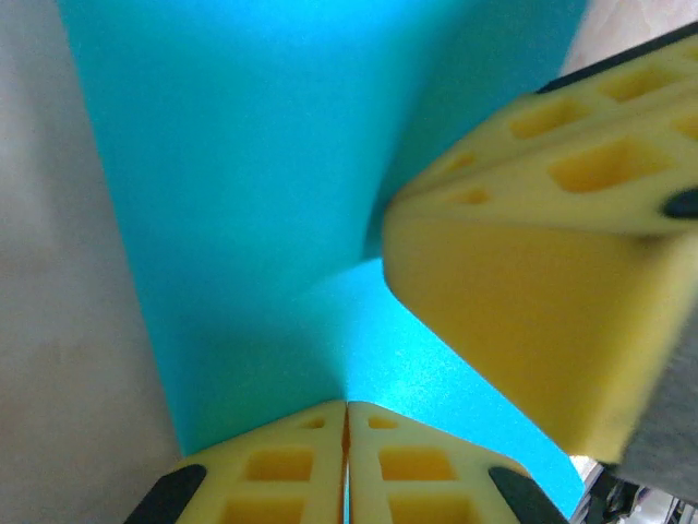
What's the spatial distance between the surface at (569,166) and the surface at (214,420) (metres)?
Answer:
0.066
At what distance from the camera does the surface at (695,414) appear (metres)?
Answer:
0.045
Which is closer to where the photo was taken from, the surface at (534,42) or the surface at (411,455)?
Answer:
surface at (411,455)
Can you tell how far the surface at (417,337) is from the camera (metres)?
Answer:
0.104
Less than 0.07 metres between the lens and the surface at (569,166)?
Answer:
Yes.
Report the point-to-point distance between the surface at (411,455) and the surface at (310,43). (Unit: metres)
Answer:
0.067
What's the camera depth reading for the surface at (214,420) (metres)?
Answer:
0.072
